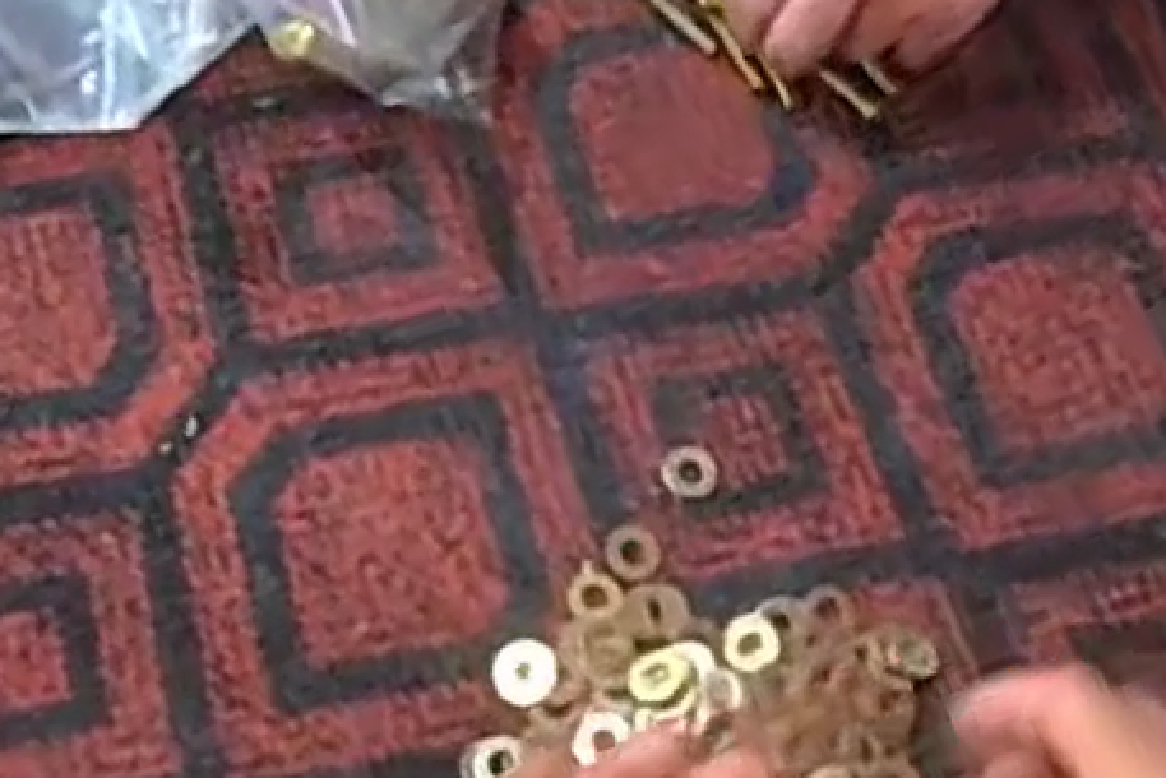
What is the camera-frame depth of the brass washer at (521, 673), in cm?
50.9
